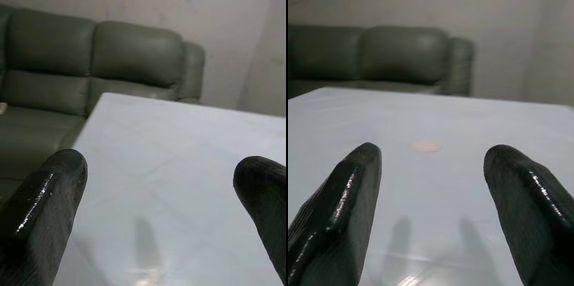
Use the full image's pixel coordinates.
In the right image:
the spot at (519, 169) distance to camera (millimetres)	77
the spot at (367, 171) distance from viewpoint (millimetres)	73
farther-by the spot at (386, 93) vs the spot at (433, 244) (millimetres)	685
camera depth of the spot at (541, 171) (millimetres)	73
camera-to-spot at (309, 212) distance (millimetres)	58
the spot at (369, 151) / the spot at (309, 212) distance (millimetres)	32
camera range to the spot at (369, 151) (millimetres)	86
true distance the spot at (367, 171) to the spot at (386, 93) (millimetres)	850
